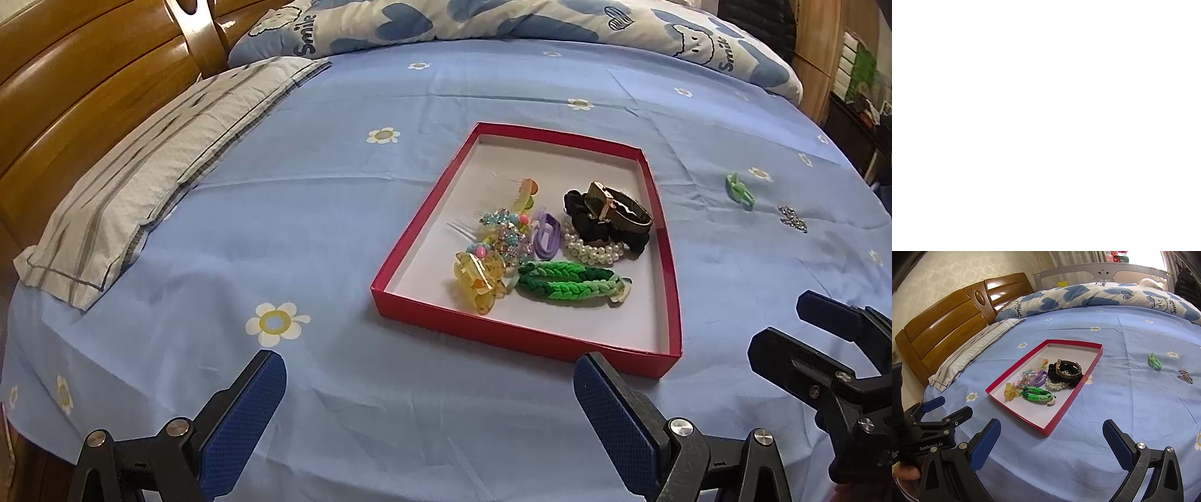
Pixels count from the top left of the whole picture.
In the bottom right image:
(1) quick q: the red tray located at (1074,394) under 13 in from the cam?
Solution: yep
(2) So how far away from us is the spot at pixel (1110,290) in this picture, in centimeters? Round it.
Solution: approx. 63 cm
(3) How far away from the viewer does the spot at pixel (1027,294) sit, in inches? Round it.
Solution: approx. 55 in
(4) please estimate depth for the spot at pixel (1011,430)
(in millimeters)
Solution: approx. 212 mm
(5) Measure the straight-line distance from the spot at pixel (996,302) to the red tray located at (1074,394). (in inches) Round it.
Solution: approx. 52 in
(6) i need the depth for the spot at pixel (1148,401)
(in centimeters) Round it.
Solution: approx. 18 cm
